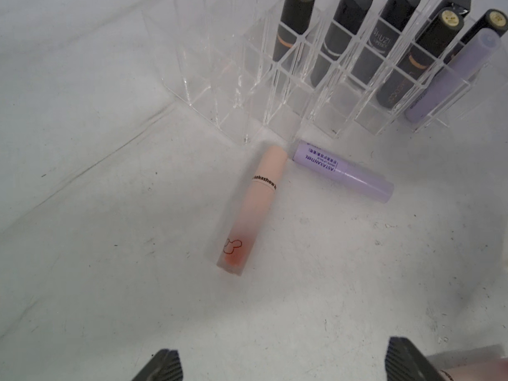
Quick sanity check: is the pink lipstick seen at (250, 212) closer than 1.8 inches to the end effector tips?
no
The lilac lipstick seen at (343, 171) right of the gripper?
yes
What vertical jog, in the gripper frame, puts the fingertips in line with the lilac lipstick seen at (343, 171)? Use a full sentence.
To line the gripper up with the lilac lipstick seen at (343, 171) in its own frame, it must move 0.4 inches up.
The lilac lipstick seen at (343, 171): still ahead of the fingertips after they advance 9 inches in the direction they face?
no
